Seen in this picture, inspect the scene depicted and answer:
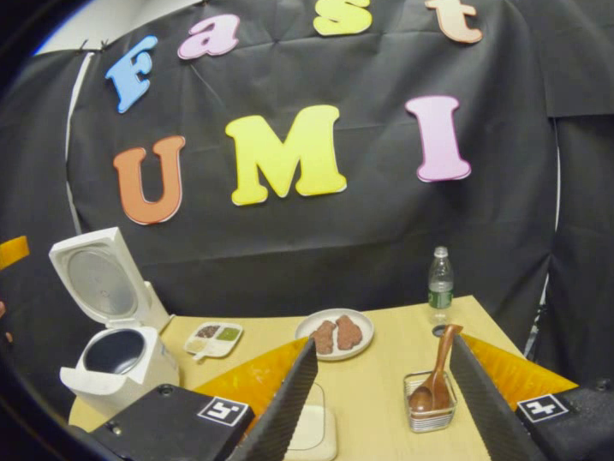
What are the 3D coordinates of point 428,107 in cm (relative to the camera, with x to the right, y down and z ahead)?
(34.6, -43.5, 70.3)

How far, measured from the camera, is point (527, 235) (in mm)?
727

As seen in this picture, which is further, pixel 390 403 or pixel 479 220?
pixel 479 220

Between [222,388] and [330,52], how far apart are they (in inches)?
37.49

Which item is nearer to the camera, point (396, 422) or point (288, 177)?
point (396, 422)

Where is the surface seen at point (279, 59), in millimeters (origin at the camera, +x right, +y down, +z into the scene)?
(-132, -617, 729)

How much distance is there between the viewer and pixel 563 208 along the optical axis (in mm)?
629

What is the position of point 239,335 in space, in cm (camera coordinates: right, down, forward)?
(-20.4, 32.1, 70.1)

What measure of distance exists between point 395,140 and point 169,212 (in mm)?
765

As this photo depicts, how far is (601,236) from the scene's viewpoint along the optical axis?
0.458 m

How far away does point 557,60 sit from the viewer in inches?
18.17

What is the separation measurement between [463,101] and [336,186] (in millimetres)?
517

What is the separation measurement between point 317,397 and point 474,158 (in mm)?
851

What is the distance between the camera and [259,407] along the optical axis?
8.1 centimetres

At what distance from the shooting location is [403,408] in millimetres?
377

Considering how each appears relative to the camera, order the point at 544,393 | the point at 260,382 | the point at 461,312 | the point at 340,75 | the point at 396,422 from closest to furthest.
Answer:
the point at 544,393, the point at 260,382, the point at 396,422, the point at 461,312, the point at 340,75

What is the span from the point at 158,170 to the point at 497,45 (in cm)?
128.5

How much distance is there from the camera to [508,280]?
0.763m

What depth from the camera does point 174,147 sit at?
80.4 centimetres

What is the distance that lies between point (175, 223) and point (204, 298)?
30.2 centimetres

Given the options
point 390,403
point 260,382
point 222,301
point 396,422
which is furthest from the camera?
point 222,301

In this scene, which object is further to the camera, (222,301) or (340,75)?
(222,301)

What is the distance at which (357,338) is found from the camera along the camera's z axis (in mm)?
609
